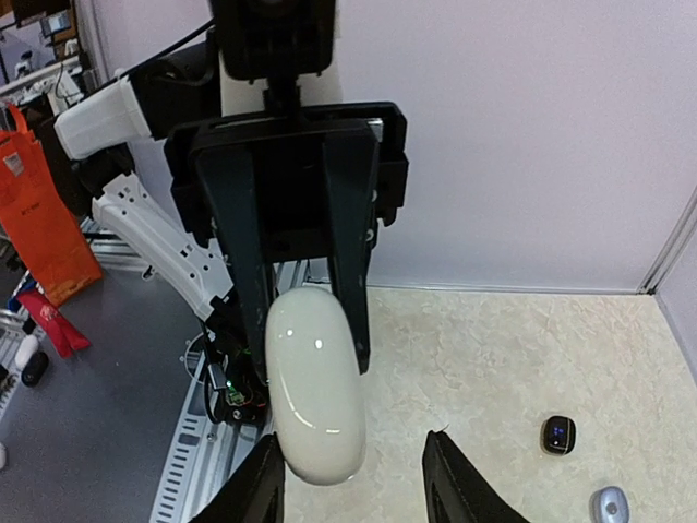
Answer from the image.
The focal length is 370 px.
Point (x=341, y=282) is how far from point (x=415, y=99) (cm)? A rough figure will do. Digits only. 42
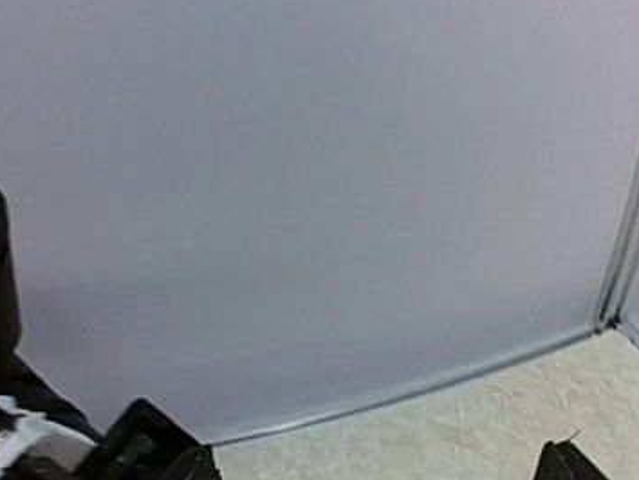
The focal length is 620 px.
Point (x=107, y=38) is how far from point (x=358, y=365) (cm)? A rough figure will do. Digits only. 45
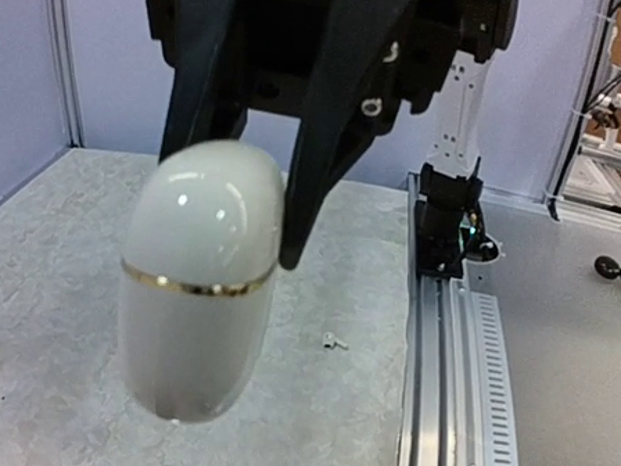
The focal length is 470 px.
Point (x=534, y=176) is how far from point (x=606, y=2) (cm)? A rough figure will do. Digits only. 36
